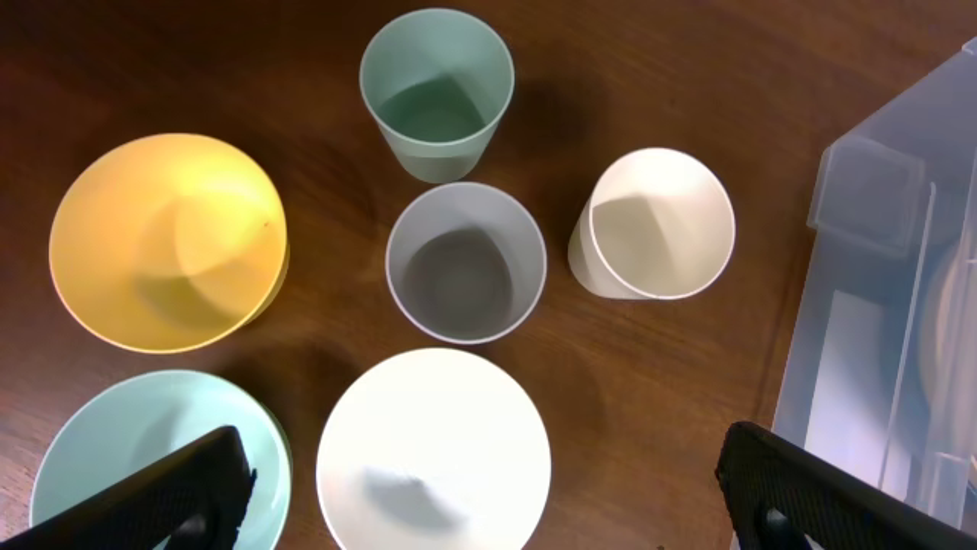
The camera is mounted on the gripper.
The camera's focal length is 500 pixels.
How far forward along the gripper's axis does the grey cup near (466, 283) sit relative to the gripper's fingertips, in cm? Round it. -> approximately 21 centimetres
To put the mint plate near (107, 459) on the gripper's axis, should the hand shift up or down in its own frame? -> down
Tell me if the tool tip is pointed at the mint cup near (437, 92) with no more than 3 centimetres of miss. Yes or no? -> no
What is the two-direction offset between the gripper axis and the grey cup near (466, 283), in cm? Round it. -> 1 centimetre to the left, 7 centimetres down
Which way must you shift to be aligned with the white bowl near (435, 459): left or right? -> left
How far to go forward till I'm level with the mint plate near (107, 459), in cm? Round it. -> approximately 12 centimetres
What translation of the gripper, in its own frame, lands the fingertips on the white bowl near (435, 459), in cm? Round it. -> 3 centimetres to the left, 15 centimetres down, 14 centimetres forward
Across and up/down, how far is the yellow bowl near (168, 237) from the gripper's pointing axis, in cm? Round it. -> 20 centimetres to the left, 4 centimetres down
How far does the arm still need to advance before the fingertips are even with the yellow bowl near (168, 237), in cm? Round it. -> approximately 21 centimetres
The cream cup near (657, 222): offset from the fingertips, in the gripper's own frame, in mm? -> 104 millimetres to the right, 33 millimetres down, 222 millimetres forward
